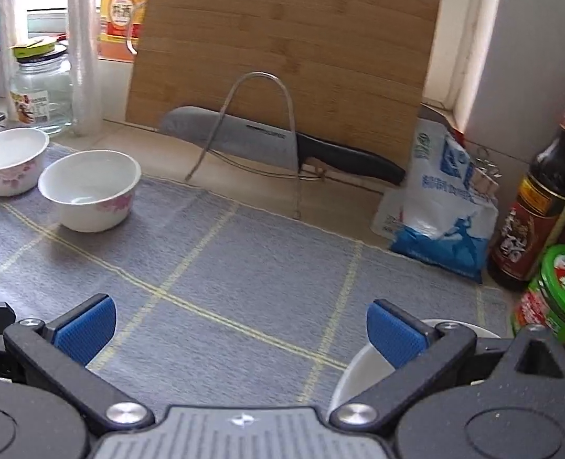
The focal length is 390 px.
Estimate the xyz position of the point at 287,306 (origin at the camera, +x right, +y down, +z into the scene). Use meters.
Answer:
(0.005, 0.068, 0.343)

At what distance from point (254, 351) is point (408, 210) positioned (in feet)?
0.764

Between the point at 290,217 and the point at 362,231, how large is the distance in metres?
0.084

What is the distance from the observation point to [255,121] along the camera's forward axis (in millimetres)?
434

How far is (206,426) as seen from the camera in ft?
0.175

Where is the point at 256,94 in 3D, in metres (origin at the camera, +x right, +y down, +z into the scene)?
(-0.027, -0.153, 0.425)

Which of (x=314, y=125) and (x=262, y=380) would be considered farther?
(x=314, y=125)

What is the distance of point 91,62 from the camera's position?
1.584ft

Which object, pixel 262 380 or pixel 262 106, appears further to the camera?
pixel 262 106

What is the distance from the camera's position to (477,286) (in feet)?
1.288

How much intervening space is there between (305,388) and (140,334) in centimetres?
13.7

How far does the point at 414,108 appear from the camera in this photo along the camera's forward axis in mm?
401

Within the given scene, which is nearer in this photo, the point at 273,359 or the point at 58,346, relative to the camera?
the point at 58,346

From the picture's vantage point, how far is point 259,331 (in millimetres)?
316

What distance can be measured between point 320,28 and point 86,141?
0.376 metres

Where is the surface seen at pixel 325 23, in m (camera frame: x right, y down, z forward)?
(0.052, -0.227, 0.391)

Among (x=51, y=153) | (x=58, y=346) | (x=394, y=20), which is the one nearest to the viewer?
(x=58, y=346)

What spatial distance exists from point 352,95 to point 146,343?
32.6 centimetres

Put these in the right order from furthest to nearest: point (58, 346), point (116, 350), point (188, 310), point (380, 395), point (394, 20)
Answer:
point (394, 20) → point (188, 310) → point (116, 350) → point (58, 346) → point (380, 395)

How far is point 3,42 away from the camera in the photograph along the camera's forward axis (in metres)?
0.474

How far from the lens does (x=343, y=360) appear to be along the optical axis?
304mm

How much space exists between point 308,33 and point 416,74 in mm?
129

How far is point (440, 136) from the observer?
0.406m
